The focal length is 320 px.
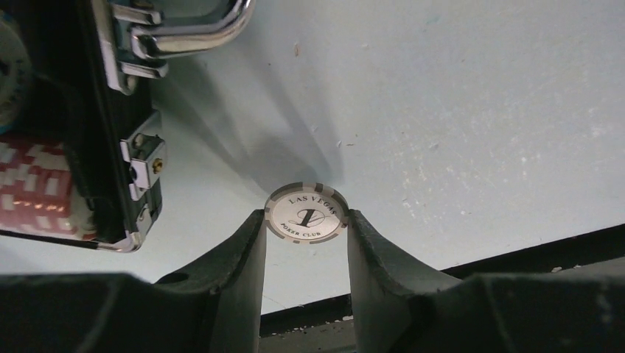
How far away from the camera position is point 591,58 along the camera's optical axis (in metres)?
0.114

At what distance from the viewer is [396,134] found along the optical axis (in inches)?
5.42

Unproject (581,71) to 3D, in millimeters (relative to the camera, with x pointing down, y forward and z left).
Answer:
(-40, 118, -100)

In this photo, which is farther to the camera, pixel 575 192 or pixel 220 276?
pixel 575 192

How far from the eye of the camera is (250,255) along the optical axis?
8.9 centimetres

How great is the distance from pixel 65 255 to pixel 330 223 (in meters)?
0.179

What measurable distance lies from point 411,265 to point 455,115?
3.01 inches

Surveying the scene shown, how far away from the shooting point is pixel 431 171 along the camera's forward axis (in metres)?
0.150

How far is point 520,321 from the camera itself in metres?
0.030

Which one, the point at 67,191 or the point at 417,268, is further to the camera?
the point at 67,191

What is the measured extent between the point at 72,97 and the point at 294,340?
9.48 inches

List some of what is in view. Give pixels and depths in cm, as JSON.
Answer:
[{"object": "grey chip", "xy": [307, 213], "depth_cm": 14.5}, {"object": "table", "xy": [472, 110], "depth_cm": 12.9}]

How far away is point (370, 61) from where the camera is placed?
0.118 meters

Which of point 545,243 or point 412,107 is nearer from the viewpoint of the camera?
point 412,107

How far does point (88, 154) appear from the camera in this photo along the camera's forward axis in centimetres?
10.1

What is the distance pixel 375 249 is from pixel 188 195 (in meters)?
0.112

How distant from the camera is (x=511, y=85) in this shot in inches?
4.81

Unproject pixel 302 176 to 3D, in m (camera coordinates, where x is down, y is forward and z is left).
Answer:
(-0.001, 0.154, 0.006)
